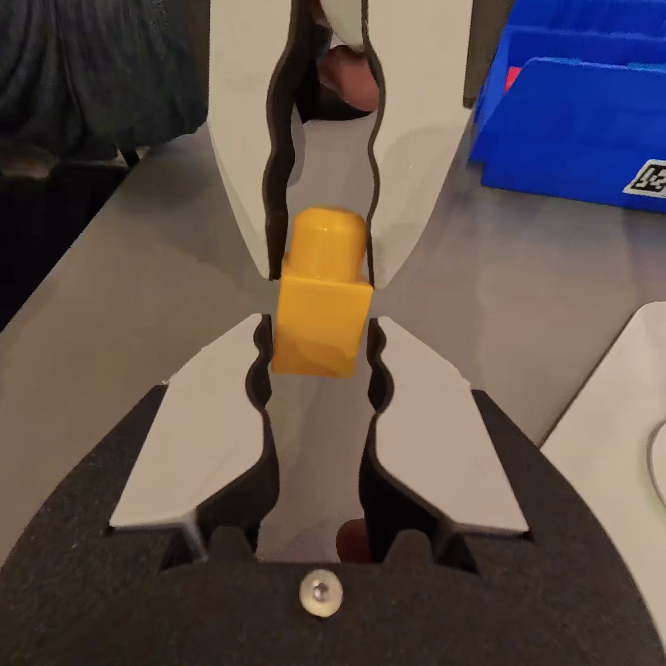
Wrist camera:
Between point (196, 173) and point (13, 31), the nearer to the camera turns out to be point (13, 31).
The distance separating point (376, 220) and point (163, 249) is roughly 0.254 meters.
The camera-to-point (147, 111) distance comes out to 0.293 meters.
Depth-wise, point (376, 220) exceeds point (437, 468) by 0.040 meters.
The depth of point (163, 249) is 0.304 meters.
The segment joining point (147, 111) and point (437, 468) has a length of 0.351 meters.
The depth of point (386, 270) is 0.120 meters.
